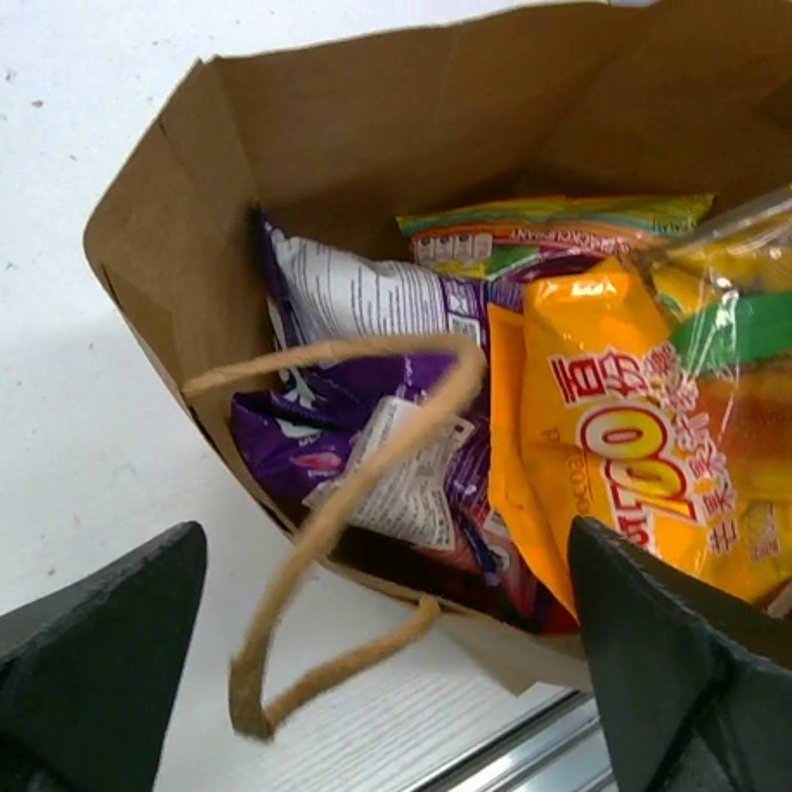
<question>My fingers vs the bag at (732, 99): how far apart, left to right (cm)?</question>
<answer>Right by 11.1 cm</answer>
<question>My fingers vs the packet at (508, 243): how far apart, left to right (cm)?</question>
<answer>Right by 4.4 cm</answer>
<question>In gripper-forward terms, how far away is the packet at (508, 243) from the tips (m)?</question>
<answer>Approx. 0.160 m</answer>
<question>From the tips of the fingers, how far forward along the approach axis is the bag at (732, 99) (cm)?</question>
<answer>Approx. 14.7 cm</answer>
